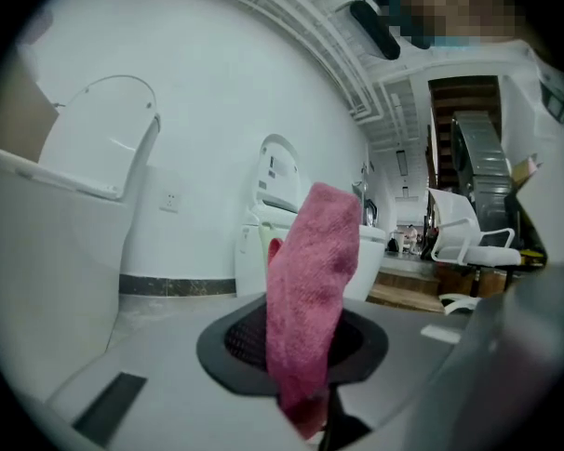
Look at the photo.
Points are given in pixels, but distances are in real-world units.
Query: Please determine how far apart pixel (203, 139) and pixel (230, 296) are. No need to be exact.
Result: 0.86 metres.
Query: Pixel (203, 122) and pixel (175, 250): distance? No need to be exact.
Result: 0.66 metres.
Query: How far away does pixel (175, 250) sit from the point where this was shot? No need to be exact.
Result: 0.56 metres.
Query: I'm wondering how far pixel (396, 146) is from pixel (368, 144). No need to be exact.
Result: 0.74 metres.
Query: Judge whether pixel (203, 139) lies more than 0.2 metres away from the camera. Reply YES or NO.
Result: YES.
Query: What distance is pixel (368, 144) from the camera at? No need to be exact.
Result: 2.35 metres.
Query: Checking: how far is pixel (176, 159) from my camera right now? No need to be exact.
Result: 0.53 metres.
